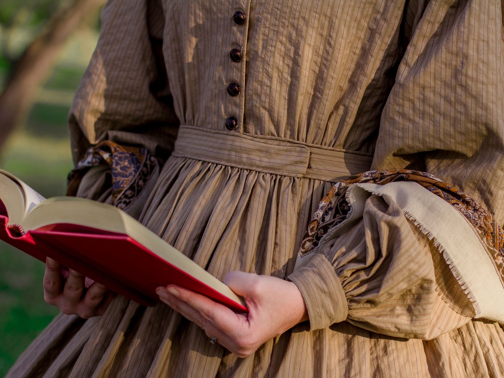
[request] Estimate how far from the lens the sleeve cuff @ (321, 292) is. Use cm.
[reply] 67.6
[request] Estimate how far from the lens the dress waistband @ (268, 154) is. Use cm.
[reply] 82.9
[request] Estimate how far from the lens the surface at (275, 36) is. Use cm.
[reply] 81.1
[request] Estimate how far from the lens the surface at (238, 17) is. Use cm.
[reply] 81.8
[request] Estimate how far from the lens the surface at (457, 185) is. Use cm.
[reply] 73.1
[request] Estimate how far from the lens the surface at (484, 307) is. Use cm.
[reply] 68.9
